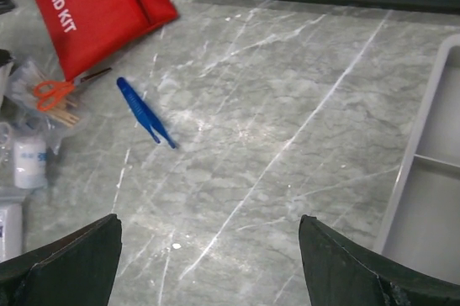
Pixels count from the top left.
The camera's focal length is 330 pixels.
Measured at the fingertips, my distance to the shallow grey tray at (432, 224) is 0.20 metres.
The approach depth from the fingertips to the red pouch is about 0.26 metres.
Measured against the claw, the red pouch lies left.
